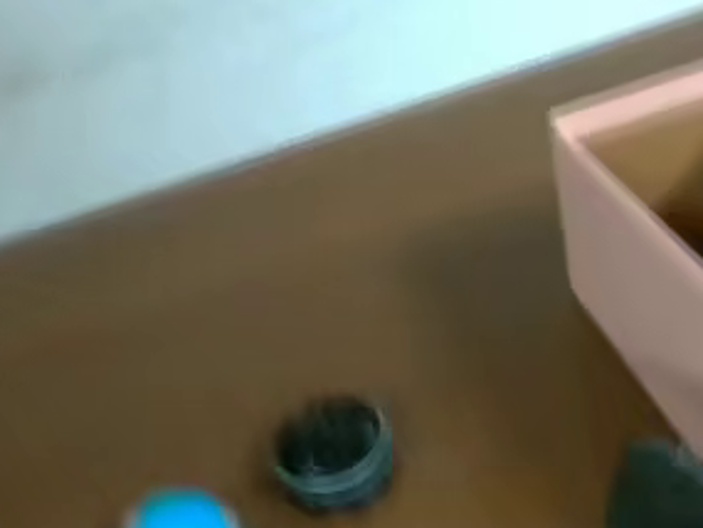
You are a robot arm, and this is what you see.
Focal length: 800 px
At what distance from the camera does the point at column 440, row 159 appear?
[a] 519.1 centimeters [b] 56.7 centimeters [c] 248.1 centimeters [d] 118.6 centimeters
[b] 56.7 centimeters
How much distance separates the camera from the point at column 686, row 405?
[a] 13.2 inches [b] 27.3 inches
[a] 13.2 inches
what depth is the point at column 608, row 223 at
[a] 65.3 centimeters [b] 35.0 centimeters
[b] 35.0 centimeters
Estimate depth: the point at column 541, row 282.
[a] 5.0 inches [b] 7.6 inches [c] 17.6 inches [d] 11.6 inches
[c] 17.6 inches
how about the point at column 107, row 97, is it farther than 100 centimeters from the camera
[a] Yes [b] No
[b] No
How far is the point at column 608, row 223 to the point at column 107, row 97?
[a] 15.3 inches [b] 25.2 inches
[a] 15.3 inches
